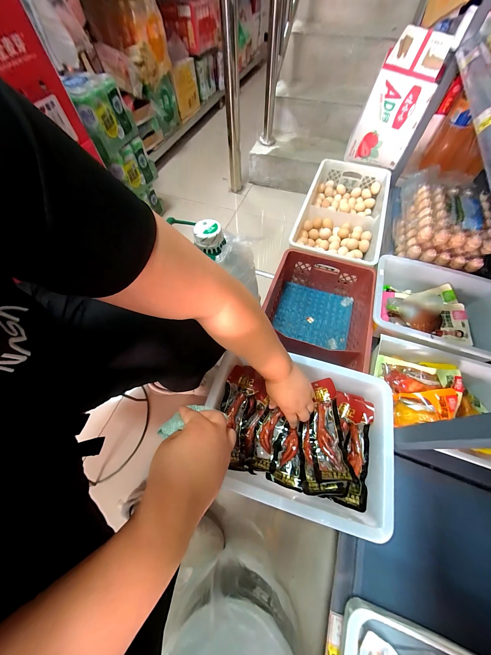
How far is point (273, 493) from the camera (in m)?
0.432
